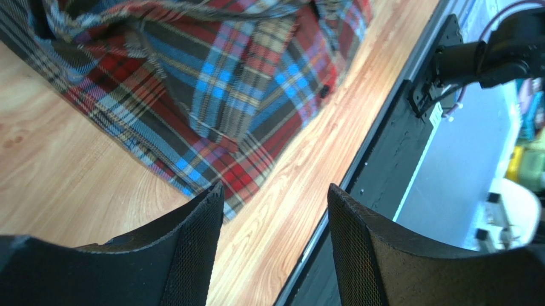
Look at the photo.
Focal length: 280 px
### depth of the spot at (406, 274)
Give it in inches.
2.3 inches

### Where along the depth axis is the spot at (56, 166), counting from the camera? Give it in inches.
6.9 inches

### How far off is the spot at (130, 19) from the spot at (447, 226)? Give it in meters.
0.647 meters

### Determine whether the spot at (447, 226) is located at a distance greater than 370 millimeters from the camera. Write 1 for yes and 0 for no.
1

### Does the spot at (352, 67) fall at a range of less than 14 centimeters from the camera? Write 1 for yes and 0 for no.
0

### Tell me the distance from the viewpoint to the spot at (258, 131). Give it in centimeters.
22.2 centimeters

